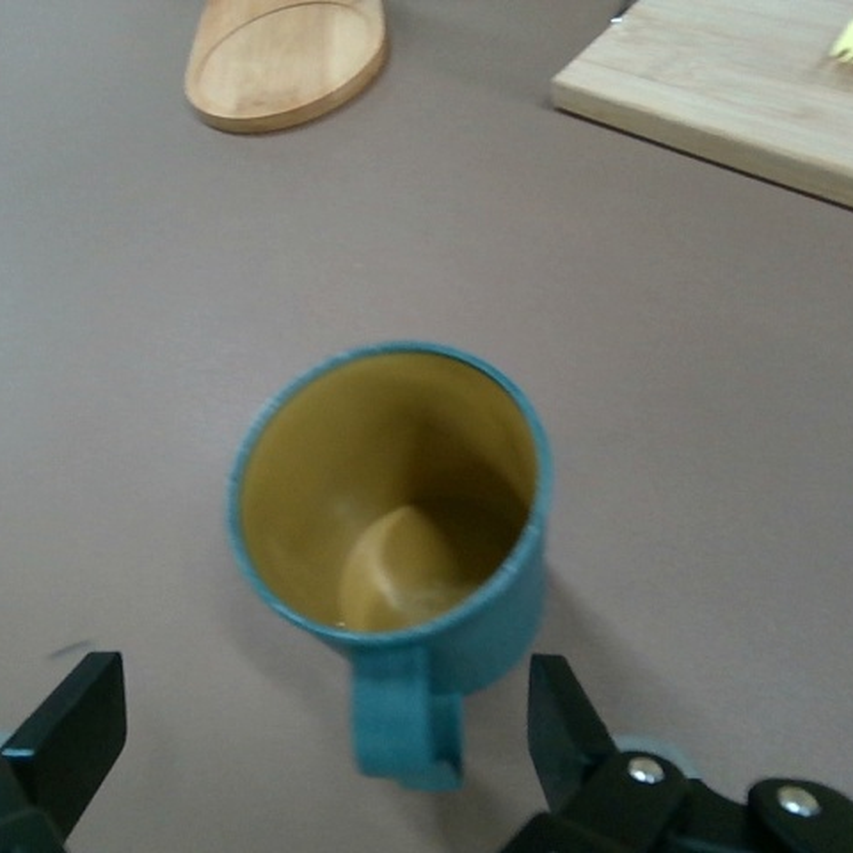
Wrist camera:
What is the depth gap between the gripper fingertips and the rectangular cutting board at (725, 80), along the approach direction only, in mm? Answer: 189 millimeters
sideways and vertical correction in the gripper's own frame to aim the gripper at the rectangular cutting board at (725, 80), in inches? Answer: right: 7.2 inches; up: 8.6 inches
